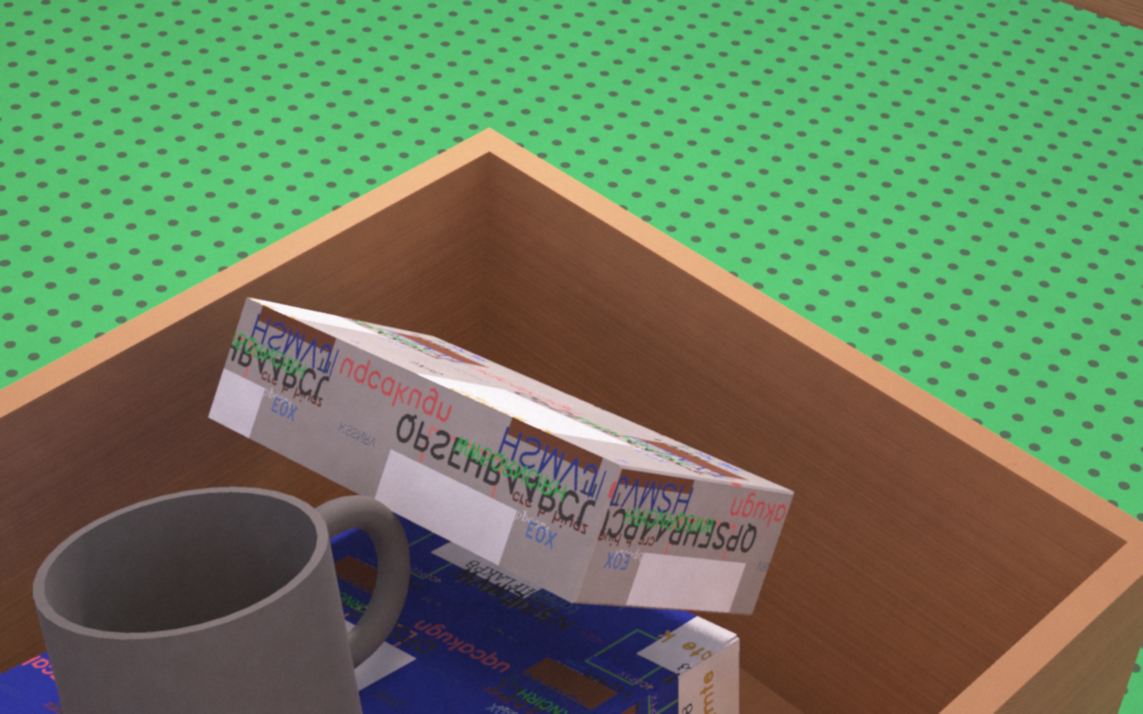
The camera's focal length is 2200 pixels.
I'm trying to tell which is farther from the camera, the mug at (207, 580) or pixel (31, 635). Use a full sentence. Out of the mug at (207, 580) and pixel (31, 635), the one further from the camera is pixel (31, 635).
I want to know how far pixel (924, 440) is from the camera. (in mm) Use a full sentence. The estimated depth of pixel (924, 440) from the camera is 723 mm.
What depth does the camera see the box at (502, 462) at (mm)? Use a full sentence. The camera is separated from the box at (502, 462) by 632 mm.
